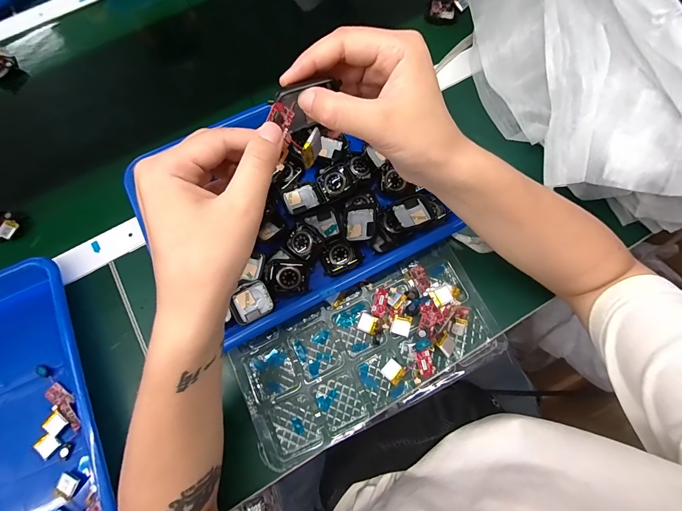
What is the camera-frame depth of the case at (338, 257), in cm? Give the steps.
Opposite edges: (322, 265), (358, 248)
Actual size across the view ≈ 4.2 cm
Apparent size = √((358 − 322)² + (265 − 248)²) = 40 px
Focal length ≈ 330 px
Distance = focal length × actual size / apparent size = 330 × 4.2 / 40 = 34.6 cm
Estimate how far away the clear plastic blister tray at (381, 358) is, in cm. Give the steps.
Opposite edges: (251, 419), (481, 298)
Actual size across the view ≈ 26.7 cm
Apparent size = √((481 − 251)² + (419 − 298)²) = 260 px
Distance = focal length × actual size / apparent size = 330 × 26.7 / 260 = 33.9 cm
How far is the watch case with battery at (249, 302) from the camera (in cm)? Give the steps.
Opposite edges: (231, 312), (269, 293)
Actual size across the view ≈ 4.2 cm
Apparent size = √((269 − 231)² + (312 − 293)²) = 42 px
Distance = focal length × actual size / apparent size = 330 × 4.2 / 42 = 33.0 cm
